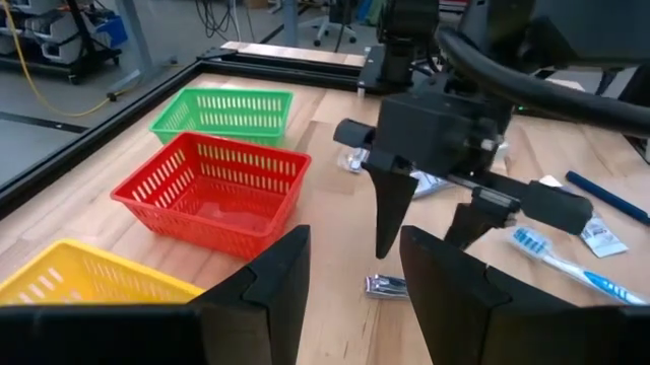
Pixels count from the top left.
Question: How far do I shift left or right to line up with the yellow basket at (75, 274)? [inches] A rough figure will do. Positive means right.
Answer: -8

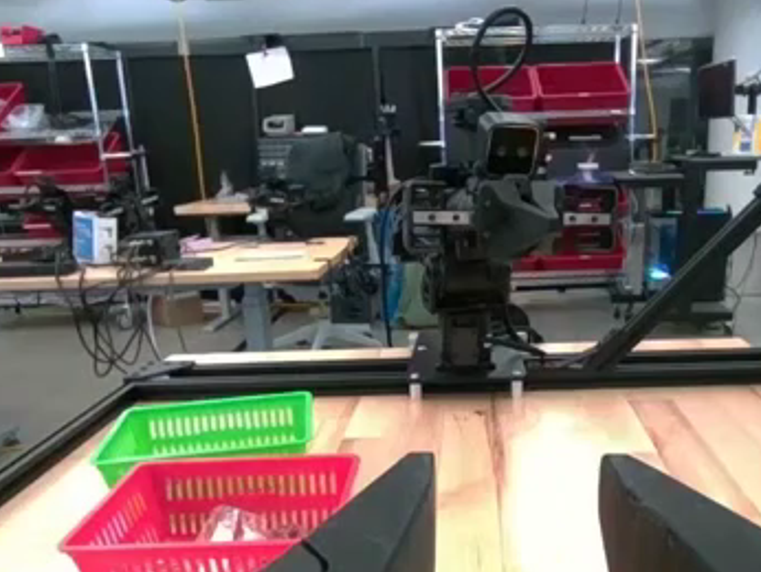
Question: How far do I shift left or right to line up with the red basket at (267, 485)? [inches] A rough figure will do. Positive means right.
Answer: -6

